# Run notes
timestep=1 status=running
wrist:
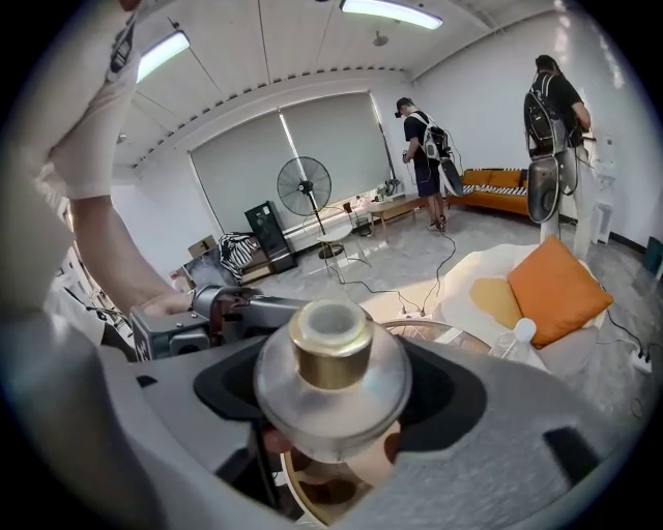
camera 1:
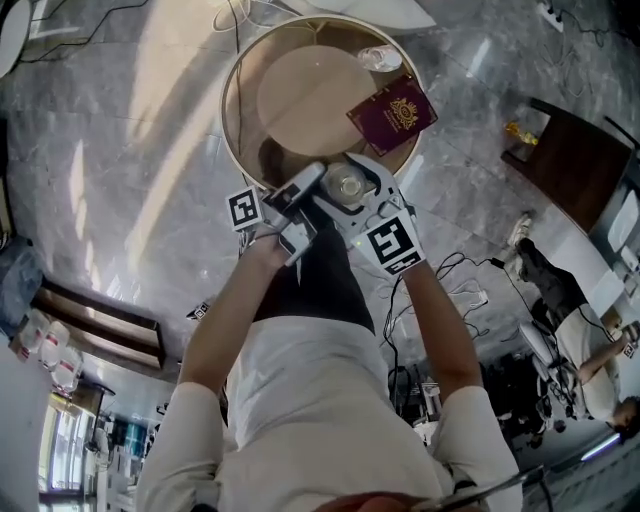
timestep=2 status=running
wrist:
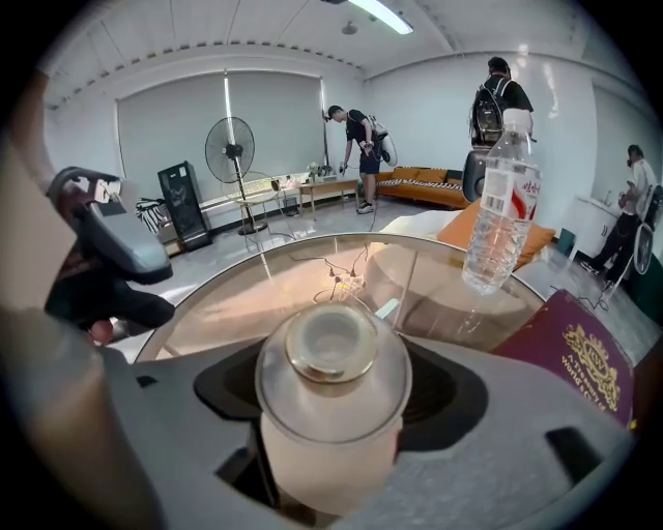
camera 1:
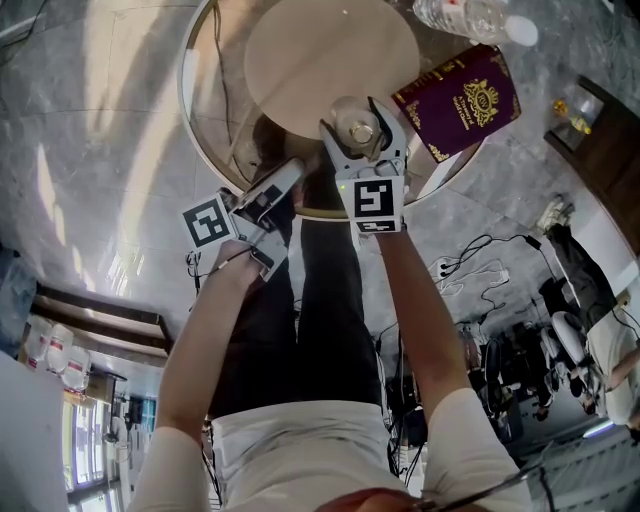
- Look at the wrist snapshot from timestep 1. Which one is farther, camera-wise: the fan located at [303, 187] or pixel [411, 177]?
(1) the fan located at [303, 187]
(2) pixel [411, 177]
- 2
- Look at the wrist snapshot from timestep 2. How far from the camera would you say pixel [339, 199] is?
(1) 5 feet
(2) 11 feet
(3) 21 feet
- 2
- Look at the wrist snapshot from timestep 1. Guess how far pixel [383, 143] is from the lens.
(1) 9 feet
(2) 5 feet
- 1
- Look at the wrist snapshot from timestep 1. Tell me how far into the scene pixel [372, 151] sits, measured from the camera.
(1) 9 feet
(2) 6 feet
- 1
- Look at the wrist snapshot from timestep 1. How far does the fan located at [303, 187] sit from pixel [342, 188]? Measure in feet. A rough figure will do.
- 3 feet
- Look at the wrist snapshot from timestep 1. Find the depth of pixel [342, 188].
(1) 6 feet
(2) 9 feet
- 2
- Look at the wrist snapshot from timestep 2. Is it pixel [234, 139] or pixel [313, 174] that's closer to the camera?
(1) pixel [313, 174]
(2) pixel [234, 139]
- 2
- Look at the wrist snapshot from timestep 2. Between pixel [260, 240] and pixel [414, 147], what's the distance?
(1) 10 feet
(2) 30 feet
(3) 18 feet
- 1
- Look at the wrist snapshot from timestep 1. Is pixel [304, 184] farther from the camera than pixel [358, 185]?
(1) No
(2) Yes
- 1
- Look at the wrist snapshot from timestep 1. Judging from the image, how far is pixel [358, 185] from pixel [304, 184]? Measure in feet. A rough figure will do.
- 4 feet
